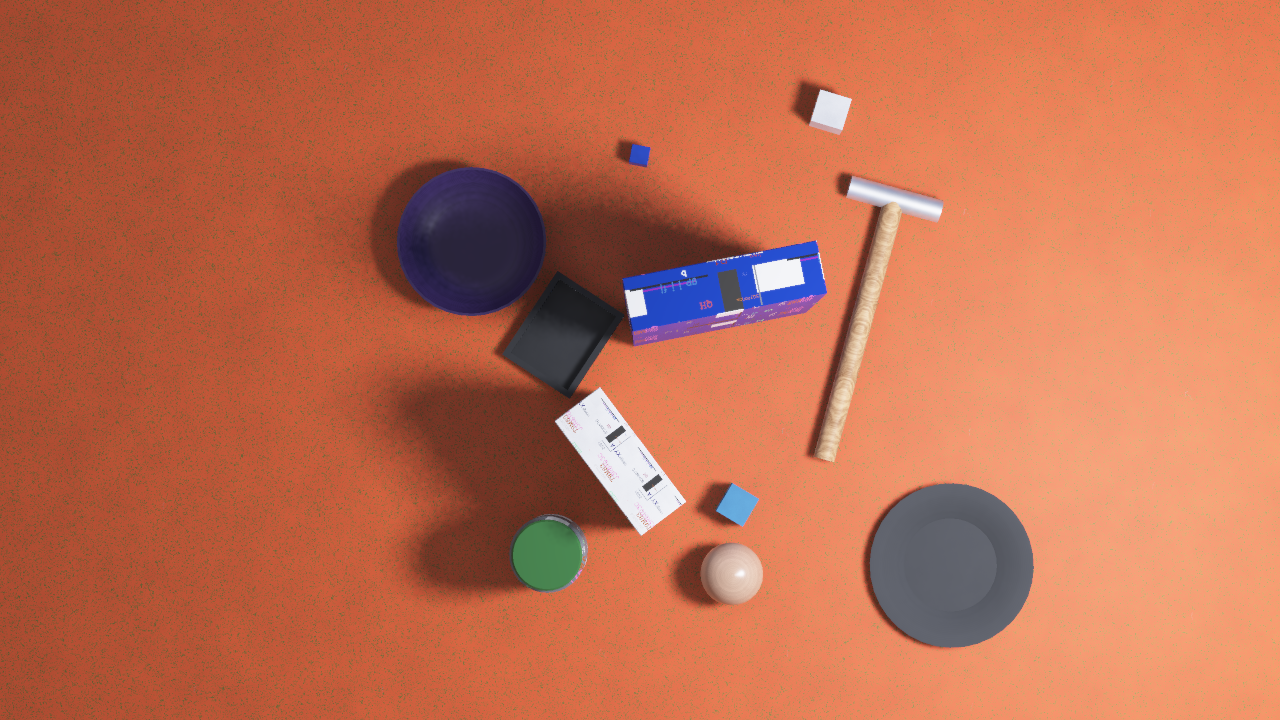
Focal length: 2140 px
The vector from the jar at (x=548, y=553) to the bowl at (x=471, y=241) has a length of 0.39 m.
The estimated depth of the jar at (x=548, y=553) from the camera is 2.35 m.
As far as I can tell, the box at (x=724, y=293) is 2.20 m from the camera.
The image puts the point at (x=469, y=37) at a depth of 2.51 m.
